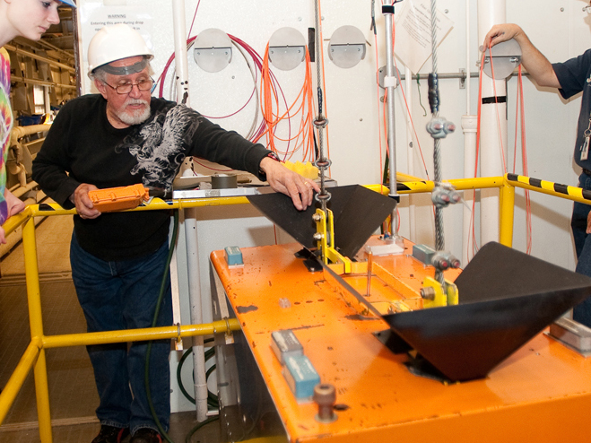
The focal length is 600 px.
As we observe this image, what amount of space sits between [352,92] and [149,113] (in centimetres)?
106

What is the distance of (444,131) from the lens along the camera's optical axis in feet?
4.33

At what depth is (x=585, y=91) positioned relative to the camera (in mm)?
2581

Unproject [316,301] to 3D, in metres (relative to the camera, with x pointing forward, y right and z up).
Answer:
(1.41, 0.04, -0.18)

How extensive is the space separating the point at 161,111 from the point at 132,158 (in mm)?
212

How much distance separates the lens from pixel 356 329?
1.26 metres

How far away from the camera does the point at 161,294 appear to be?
2.41 metres

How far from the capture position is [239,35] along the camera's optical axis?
2.65 meters

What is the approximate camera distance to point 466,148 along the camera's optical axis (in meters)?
2.76

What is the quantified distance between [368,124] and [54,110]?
6.64 metres

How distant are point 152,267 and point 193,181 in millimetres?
411

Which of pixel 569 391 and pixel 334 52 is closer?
pixel 569 391

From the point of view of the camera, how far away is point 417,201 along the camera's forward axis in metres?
2.94

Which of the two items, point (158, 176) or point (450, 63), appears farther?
point (450, 63)

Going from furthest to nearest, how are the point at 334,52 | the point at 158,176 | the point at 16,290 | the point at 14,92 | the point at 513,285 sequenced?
the point at 14,92
the point at 16,290
the point at 334,52
the point at 158,176
the point at 513,285

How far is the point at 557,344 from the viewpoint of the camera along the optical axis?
1208 millimetres

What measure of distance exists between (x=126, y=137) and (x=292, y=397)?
1432 millimetres

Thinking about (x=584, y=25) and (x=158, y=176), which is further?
(x=584, y=25)

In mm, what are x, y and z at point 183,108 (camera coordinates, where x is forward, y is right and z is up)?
(2238, -431, 436)

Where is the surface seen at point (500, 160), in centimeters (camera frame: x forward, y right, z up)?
(274, 91, 28)

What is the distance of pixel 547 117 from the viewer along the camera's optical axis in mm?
3029

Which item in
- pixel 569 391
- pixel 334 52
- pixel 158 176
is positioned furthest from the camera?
pixel 334 52

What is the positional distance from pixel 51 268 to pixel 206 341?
2.80 metres
